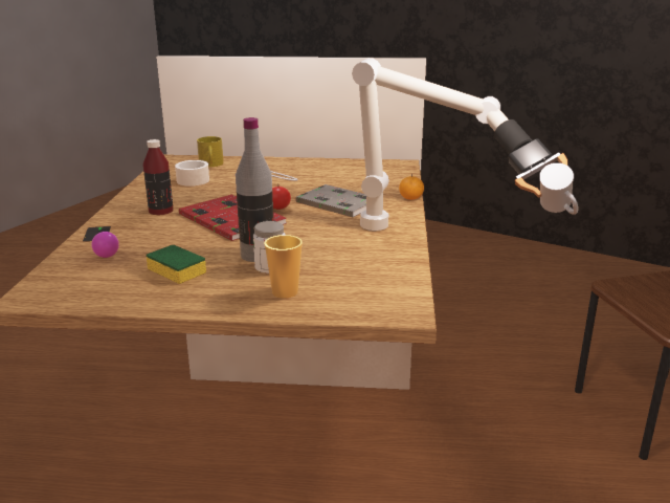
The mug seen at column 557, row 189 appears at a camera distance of 1.4 metres.
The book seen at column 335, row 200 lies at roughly 1.8 metres from the camera.
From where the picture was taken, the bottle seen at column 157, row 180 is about 1.7 metres away.
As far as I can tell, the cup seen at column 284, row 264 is 1.3 metres from the camera.
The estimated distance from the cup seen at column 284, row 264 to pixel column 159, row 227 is 0.5 metres.
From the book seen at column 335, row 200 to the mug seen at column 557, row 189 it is 0.6 metres.
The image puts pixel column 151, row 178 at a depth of 1.7 metres.
